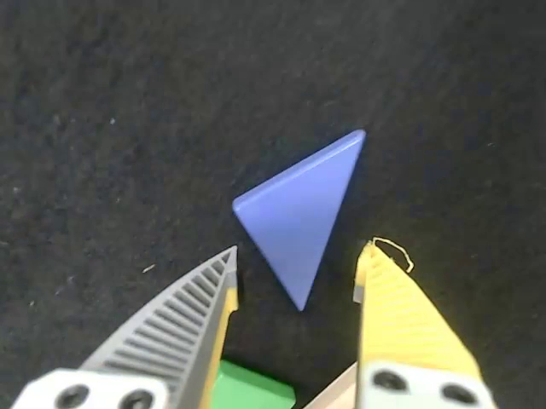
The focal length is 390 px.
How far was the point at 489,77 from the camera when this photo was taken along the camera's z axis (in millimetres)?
126

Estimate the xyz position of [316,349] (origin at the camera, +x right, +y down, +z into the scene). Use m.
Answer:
(0.021, 0.061, 0.158)

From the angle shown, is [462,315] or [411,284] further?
[462,315]

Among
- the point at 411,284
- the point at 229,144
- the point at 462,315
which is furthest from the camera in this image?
the point at 462,315

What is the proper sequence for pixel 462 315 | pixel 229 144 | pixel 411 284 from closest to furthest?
pixel 411 284 < pixel 229 144 < pixel 462 315

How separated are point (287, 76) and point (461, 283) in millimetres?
103

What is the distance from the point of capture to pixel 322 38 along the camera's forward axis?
124 millimetres

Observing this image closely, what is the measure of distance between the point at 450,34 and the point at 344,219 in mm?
68

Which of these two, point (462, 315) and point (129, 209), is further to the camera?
point (462, 315)

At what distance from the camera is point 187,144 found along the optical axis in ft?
0.43

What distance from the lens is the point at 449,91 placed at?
0.421 ft

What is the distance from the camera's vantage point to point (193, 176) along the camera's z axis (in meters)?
0.13

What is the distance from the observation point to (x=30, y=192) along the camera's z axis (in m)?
0.13

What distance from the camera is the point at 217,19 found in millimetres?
121

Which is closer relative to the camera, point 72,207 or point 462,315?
point 72,207

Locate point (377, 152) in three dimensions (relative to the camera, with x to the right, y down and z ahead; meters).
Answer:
(0.039, -0.016, 0.134)

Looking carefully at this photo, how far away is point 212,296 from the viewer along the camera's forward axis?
108 mm

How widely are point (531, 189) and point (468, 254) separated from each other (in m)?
0.03

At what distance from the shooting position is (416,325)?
0.09 meters

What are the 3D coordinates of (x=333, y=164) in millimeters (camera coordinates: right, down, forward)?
(23, -11, 129)

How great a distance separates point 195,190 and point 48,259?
2.31 inches

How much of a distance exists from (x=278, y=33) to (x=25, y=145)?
0.295ft
